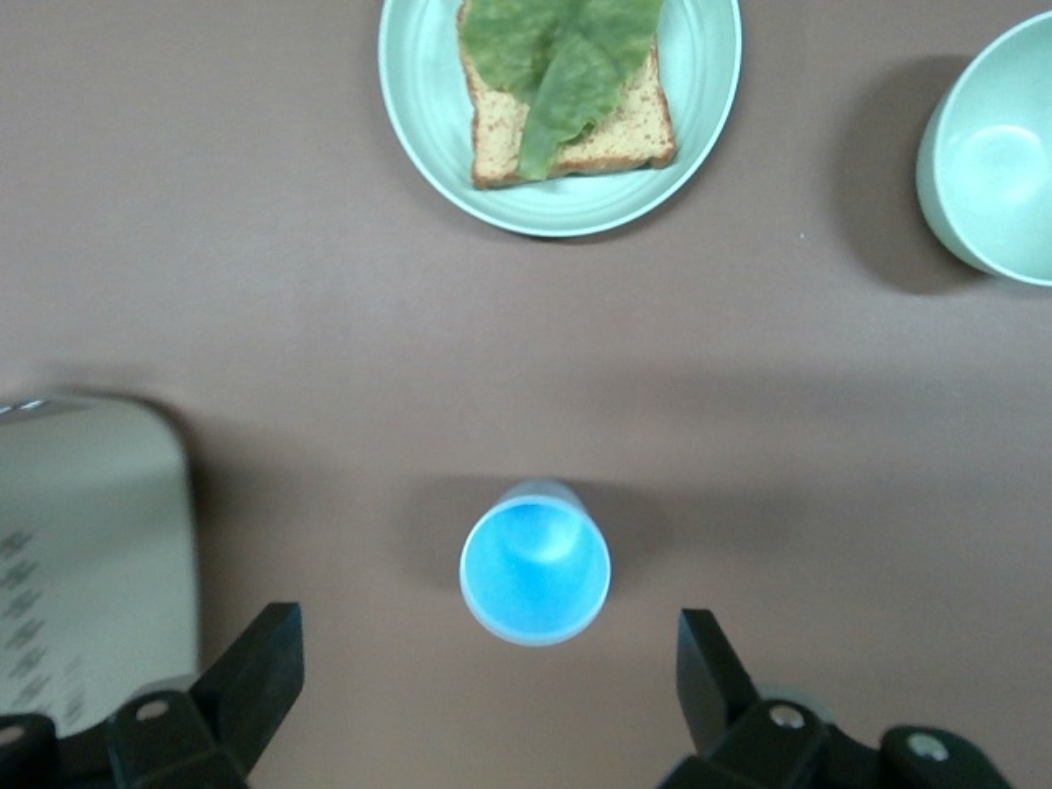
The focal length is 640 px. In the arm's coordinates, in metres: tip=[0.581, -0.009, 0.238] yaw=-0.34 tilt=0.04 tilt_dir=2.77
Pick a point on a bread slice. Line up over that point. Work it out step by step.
Bread slice: pixel (633, 138)
Where the gripper would land: (531, 466)
Gap right in the picture: about 0.063 m
Gap up in the picture: about 0.191 m
Picture right, in the arm's axes = (cos(yaw), sin(yaw)) = (cos(-0.34), sin(-0.34)) = (0.943, -0.333)
Picture up, in the arm's axes = (-sin(yaw), cos(yaw)) = (0.333, 0.943)
Move = gap right * picture right + gap up * picture up = 0.063 * (0.943, -0.333) + 0.191 * (0.333, 0.943) = (0.123, 0.159) m
Target = tip + move = (0.581, -0.009) + (0.123, 0.159) = (0.704, 0.150) m
Length of the move = sqrt(0.123^2 + 0.159^2) = 0.201 m
Already lined up (within 0.02 m)? 0.201 >= 0.02, so no
